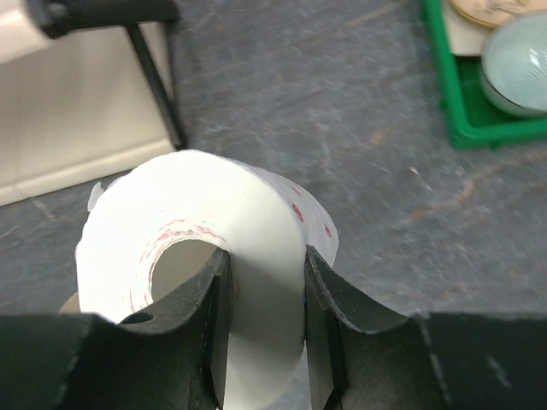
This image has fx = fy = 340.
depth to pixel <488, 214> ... 0.348 m
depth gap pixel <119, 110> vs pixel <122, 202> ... 0.308 m
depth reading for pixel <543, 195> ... 0.343 m
